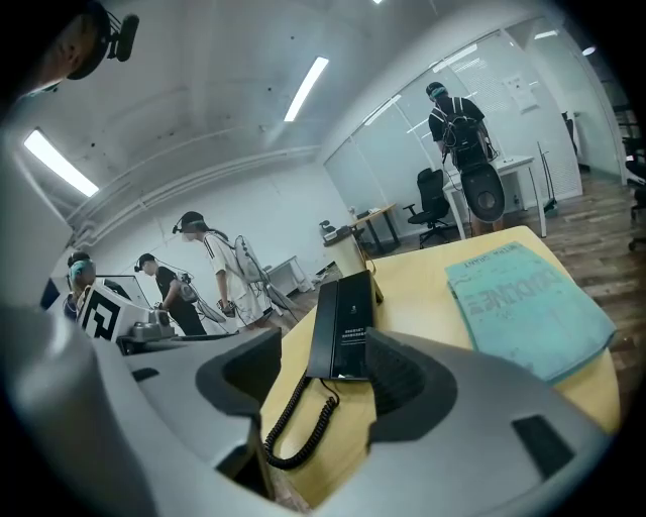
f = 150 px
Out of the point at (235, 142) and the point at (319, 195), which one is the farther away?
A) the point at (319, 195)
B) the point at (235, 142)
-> A) the point at (319, 195)
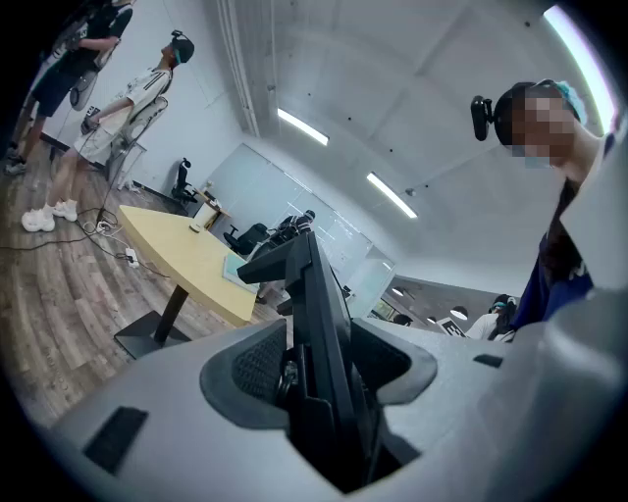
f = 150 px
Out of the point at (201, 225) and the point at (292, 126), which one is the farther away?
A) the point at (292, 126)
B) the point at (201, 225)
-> A) the point at (292, 126)
